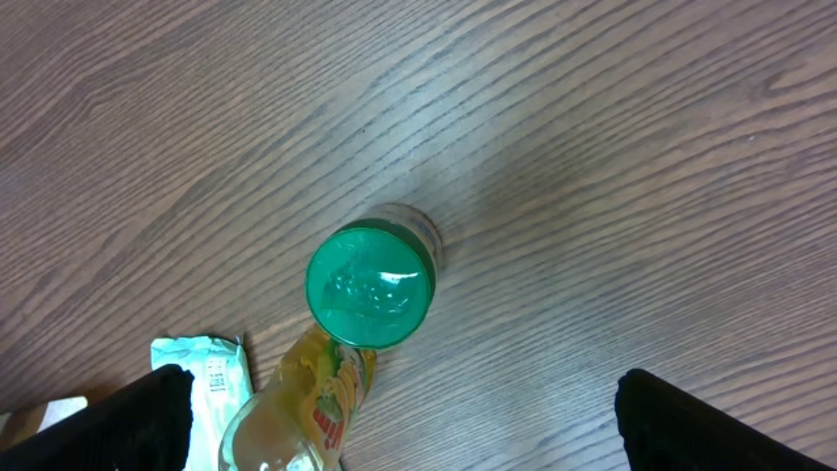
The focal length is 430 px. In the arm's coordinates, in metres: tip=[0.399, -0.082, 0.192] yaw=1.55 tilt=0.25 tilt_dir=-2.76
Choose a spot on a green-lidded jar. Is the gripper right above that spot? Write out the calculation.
Green-lidded jar: pixel (373, 267)
Where the gripper would land: (445, 227)
Error right in the picture ≈ -0.033 m
Error up in the picture ≈ -0.006 m
Picture right, in the arm's axes = (cos(yaw), sin(yaw)) = (cos(1.55), sin(1.55)) = (0.021, 1.000)
Picture up, in the arm's axes = (-sin(yaw), cos(yaw)) = (-1.000, 0.021)
Move = error right × picture right + error up × picture up = -0.033 × (0.021, 1.000) + (-0.006) × (-1.000, 0.021) = (0.005, -0.033) m
Target = tip + move = (0.399, -0.082) + (0.005, -0.033) = (0.404, -0.115) m
Length of the move = √(0.005² + (-0.033)²) = 0.033 m
Lined up (within 0.02 m)? 0.033 ≥ 0.02, so no
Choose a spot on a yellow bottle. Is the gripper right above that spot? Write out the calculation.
Yellow bottle: pixel (285, 433)
Where the gripper would land: (445, 227)
Error right in the picture ≈ -0.074 m
Error up in the picture ≈ -0.087 m
Picture right, in the arm's axes = (cos(yaw), sin(yaw)) = (cos(1.55), sin(1.55)) = (0.021, 1.000)
Picture up, in the arm's axes = (-sin(yaw), cos(yaw)) = (-1.000, 0.021)
Move = error right × picture right + error up × picture up = -0.074 × (0.021, 1.000) + (-0.087) × (-1.000, 0.021) = (0.085, -0.076) m
Target = tip + move = (0.399, -0.082) + (0.085, -0.076) = (0.484, -0.158) m
Length of the move = √(0.085² + (-0.076)²) = 0.114 m
Lined up (within 0.02 m)? 0.114 ≥ 0.02, so no
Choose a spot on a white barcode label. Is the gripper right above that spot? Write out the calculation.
White barcode label: pixel (216, 364)
Where the gripper would land: (445, 227)
Error right in the picture ≈ -0.164 m
Error up in the picture ≈ -0.101 m
Picture right, in the arm's axes = (cos(yaw), sin(yaw)) = (cos(1.55), sin(1.55)) = (0.021, 1.000)
Picture up, in the arm's axes = (-sin(yaw), cos(yaw)) = (-1.000, 0.021)
Move = error right × picture right + error up × picture up = -0.164 × (0.021, 1.000) + (-0.101) × (-1.000, 0.021) = (0.098, -0.166) m
Target = tip + move = (0.399, -0.082) + (0.098, -0.166) = (0.497, -0.248) m
Length of the move = √(0.098² + (-0.166)²) = 0.193 m
Lined up (within 0.02 m)? 0.193 ≥ 0.02, so no
